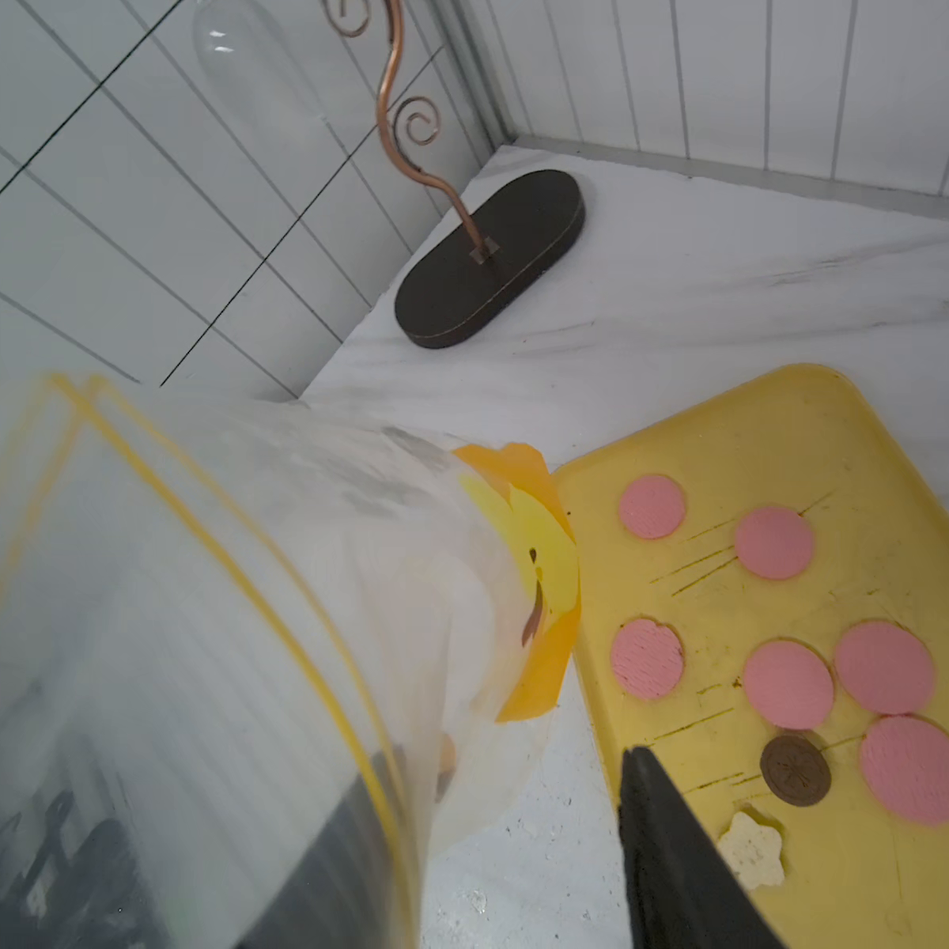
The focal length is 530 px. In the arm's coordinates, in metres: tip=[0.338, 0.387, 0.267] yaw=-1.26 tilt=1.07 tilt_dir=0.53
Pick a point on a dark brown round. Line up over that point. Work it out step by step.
Dark brown round: pixel (795, 770)
Spot straight below the gripper: (680, 816)
Gap right in the image ≈ 0.061 m
Gap up in the image ≈ 0.018 m
Image right, in the arm's axes = (cos(yaw), sin(yaw)) = (cos(-1.26), sin(-1.26)) = (0.306, -0.952)
Image up, in the arm's axes = (-sin(yaw), cos(yaw)) = (0.952, 0.306)
Move = gap right × image right + gap up × image up = 0.061 × (0.306, -0.952) + 0.018 × (0.952, 0.306) = (0.036, -0.053) m
Goal = tip + move = (0.338, 0.387) + (0.036, -0.053) = (0.374, 0.334) m
Distance to move = √(0.036² + (-0.053)²) = 0.064 m
Lined up already (within 0.02 m)? 0.064 ≥ 0.02, so no
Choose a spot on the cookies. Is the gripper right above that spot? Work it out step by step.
Cookies: pixel (788, 682)
Spot straight below the gripper: (680, 816)
Gap right in the image ≈ 0.067 m
Gap up in the image ≈ 0.058 m
Image right, in the arm's axes = (cos(yaw), sin(yaw)) = (cos(-1.26), sin(-1.26)) = (0.306, -0.952)
Image up, in the arm's axes = (-sin(yaw), cos(yaw)) = (0.952, 0.306)
Move = gap right × image right + gap up × image up = 0.067 × (0.306, -0.952) + 0.058 × (0.952, 0.306) = (0.076, -0.046) m
Goal = tip + move = (0.338, 0.387) + (0.076, -0.046) = (0.414, 0.341) m
Distance to move = √(0.076² + (-0.046)²) = 0.089 m
Lined up (within 0.02 m)? 0.089 ≥ 0.02, so no
